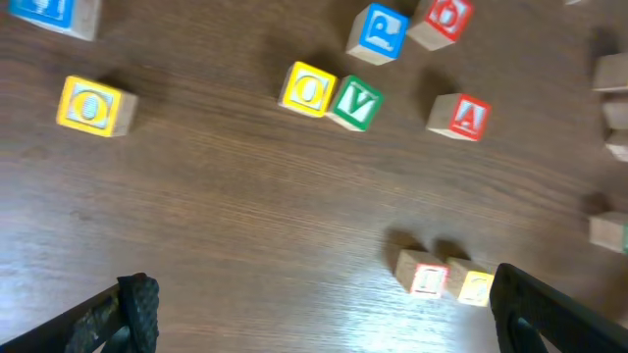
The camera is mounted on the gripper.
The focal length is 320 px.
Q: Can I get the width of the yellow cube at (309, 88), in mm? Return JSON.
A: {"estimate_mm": 33}
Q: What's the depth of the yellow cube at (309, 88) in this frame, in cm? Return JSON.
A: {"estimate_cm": 21.9}
